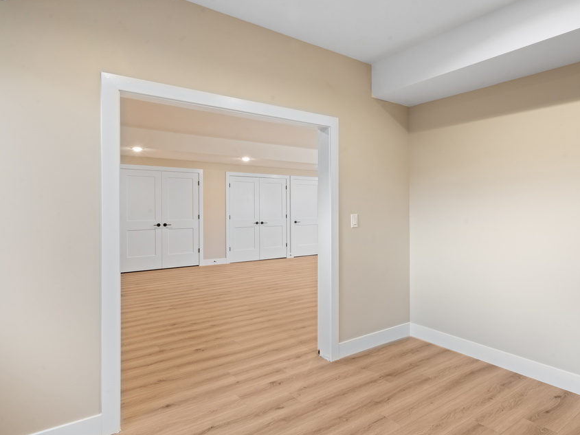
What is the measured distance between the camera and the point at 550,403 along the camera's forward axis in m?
2.22

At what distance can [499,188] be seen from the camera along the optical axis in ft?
9.18

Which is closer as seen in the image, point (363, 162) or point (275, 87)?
point (275, 87)

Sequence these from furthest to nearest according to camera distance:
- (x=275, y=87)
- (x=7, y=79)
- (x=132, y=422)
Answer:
(x=275, y=87)
(x=132, y=422)
(x=7, y=79)

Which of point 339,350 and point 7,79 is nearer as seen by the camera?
point 7,79

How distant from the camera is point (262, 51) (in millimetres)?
2601

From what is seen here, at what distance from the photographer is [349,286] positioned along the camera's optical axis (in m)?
3.09

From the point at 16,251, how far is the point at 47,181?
0.38m

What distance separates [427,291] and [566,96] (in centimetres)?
201

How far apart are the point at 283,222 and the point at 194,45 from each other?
6.72 m

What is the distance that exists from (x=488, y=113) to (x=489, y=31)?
76cm

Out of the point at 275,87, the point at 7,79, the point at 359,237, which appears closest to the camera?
the point at 7,79

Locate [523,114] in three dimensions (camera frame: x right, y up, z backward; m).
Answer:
(1.85, 0.82, -2.63)

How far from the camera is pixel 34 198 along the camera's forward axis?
1880 millimetres

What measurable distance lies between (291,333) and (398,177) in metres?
1.96

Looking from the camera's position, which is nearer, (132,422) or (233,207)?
(132,422)

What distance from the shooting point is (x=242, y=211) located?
27.3ft

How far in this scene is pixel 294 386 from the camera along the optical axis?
2.56 meters

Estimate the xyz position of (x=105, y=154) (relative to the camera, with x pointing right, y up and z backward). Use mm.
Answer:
(-1045, 357, -2018)

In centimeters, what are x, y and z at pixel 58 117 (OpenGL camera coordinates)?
(-124, 54, -192)

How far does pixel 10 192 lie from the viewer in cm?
183

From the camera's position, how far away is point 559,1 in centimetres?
194

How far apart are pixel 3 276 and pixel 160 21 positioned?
170cm
